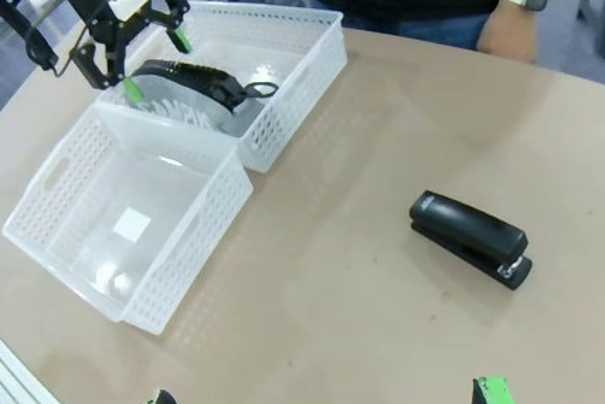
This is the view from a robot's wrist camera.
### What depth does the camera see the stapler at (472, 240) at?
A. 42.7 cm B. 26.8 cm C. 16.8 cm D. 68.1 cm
A

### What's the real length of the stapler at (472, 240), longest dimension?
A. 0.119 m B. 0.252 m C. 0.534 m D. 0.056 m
A

